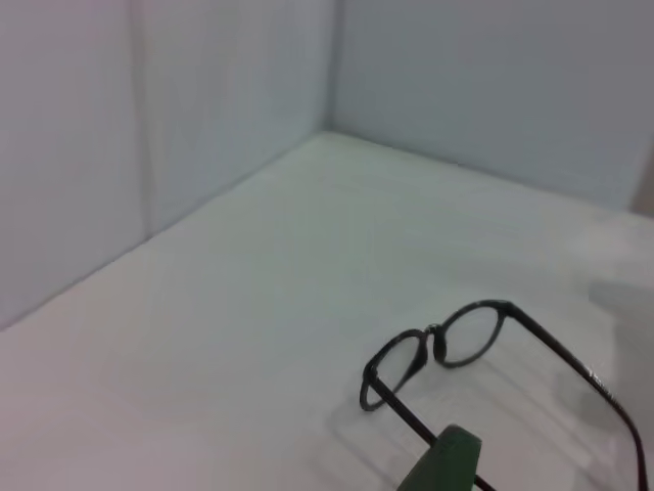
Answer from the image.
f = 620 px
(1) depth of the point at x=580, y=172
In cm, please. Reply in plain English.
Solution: The point at x=580, y=172 appears at a camera distance of 76 cm.
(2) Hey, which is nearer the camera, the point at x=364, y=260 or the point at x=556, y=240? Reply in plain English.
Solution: In the comparison between the point at x=364, y=260 and the point at x=556, y=240, the closer to the camera is the point at x=364, y=260.
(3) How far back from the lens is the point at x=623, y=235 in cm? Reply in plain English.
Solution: Looking through the camera, the point at x=623, y=235 is about 72 cm away.
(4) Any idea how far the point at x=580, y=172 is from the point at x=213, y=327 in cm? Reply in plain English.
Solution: The distance separating the point at x=580, y=172 and the point at x=213, y=327 is roughly 52 cm.
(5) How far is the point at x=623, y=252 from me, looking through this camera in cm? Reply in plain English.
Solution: In this image, the depth of the point at x=623, y=252 is roughly 68 cm.
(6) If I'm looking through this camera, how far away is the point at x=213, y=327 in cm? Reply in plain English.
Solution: From the viewpoint of this photo, the point at x=213, y=327 is 46 cm away.
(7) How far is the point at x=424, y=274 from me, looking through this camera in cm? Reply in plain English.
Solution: Relative to the camera, the point at x=424, y=274 sits at a depth of 57 cm.
